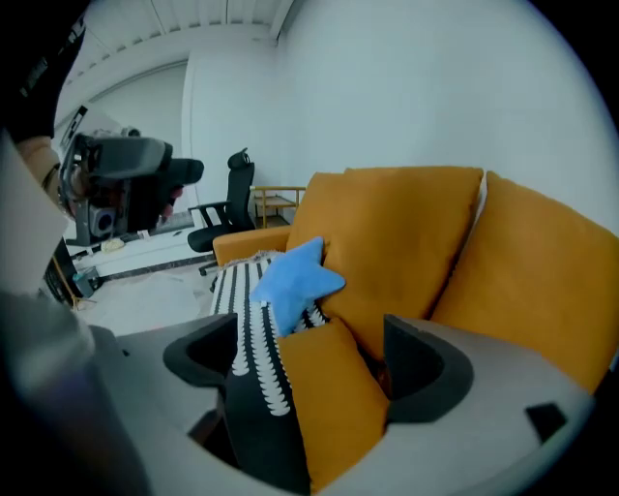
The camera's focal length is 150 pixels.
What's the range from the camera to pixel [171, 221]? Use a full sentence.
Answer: The distance from the camera to pixel [171, 221] is 1.426 metres.
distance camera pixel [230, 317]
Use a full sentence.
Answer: Along the camera's viewing axis, pixel [230, 317] is 0.093 metres out.
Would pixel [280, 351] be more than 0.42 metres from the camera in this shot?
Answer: Nope
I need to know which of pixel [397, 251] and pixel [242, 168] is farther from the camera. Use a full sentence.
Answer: Of pixel [397, 251] and pixel [242, 168], the more remote from the camera is pixel [242, 168].
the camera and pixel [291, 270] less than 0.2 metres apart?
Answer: Nope
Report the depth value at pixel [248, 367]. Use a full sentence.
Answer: Pixel [248, 367] sits 0.299 metres from the camera.
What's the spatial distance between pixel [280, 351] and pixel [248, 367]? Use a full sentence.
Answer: The segment joining pixel [280, 351] and pixel [248, 367] has a length of 0.111 metres.
